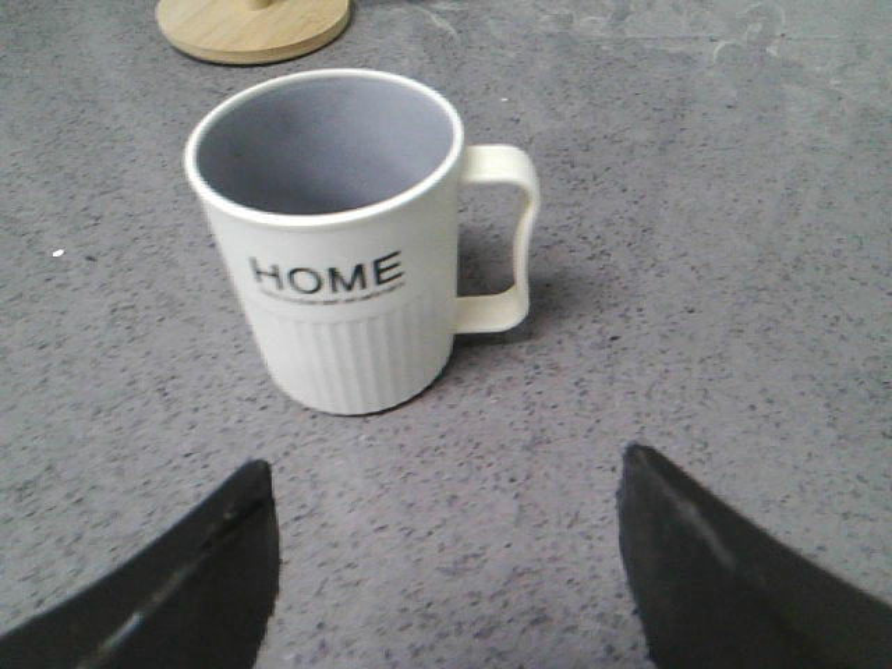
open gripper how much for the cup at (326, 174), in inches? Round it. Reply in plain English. A gripper closing on the cup at (326, 174) needs an opening of about 4in.
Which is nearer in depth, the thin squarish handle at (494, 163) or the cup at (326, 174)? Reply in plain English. In this photo, of the thin squarish handle at (494, 163) and the cup at (326, 174), the one closer to the camera is the thin squarish handle.
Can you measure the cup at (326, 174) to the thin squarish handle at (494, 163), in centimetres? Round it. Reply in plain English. The cup at (326, 174) and the thin squarish handle at (494, 163) sit about 7cm from each other.
